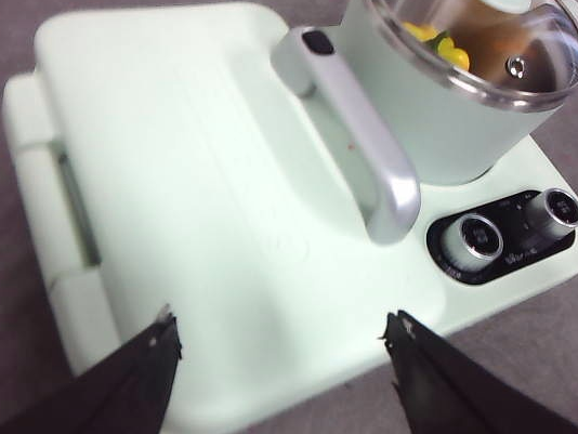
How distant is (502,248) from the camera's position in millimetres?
314

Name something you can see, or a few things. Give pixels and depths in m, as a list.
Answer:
- silver handle (365, 133): 0.260 m

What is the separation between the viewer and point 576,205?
1.162 ft

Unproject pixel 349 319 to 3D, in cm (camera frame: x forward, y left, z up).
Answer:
(24.3, -3.0, -5.1)

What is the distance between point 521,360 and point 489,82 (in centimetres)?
20.9

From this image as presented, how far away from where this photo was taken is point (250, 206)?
0.857 ft

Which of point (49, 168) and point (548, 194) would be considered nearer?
point (49, 168)

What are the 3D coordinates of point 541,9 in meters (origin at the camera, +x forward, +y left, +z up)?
(0.341, -0.174, 0.144)

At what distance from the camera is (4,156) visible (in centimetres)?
33.3

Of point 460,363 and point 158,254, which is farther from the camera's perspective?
point 158,254

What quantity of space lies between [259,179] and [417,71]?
110 millimetres

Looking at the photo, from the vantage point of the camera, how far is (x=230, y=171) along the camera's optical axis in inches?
10.58

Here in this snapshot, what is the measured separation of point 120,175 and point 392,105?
16.8cm

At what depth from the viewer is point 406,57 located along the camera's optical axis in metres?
0.283

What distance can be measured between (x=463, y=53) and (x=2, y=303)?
1.127ft

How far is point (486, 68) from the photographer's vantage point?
0.353 m

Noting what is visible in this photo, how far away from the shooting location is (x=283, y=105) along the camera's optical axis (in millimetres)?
305

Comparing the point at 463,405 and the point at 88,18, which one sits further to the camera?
the point at 88,18
